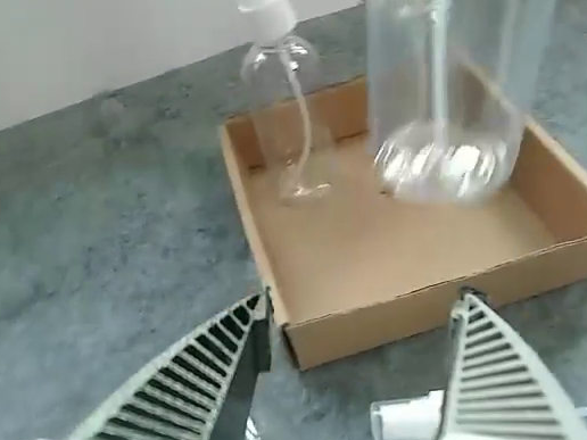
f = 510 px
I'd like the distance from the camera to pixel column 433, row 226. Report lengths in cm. Around 27.9 centimeters.
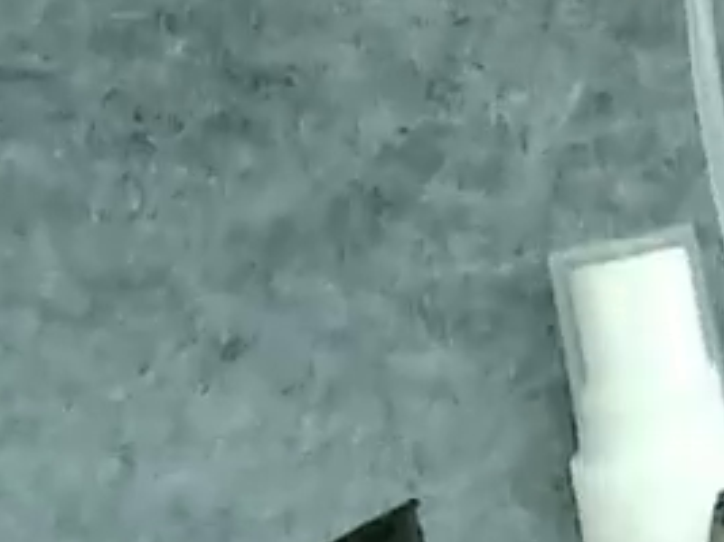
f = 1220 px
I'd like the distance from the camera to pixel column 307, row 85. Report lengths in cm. Around 15.4 centimeters.
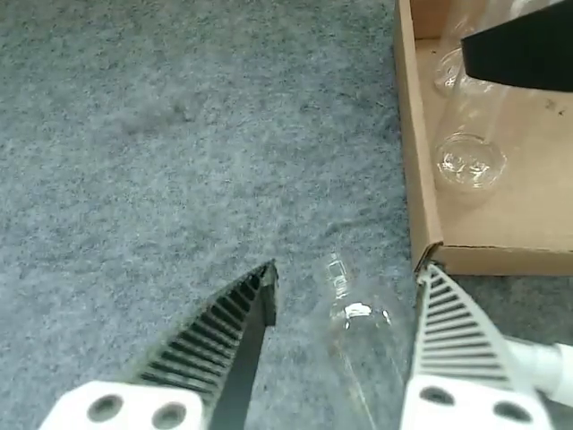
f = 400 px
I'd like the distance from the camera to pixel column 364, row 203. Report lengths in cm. Around 20.8 centimeters.
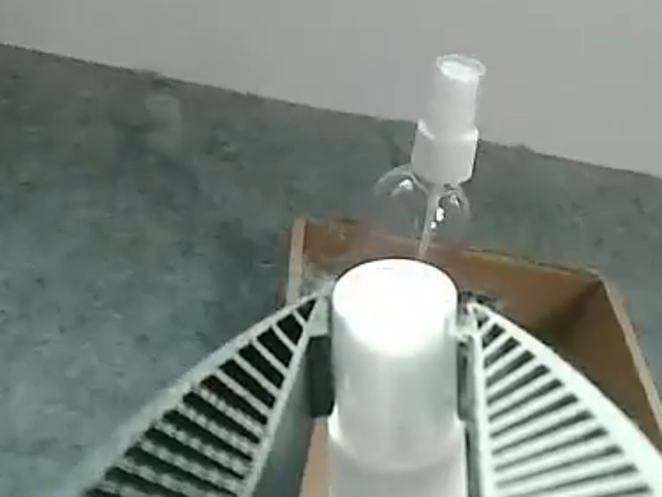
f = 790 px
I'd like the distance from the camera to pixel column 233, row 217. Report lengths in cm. Around 40.0 centimeters.
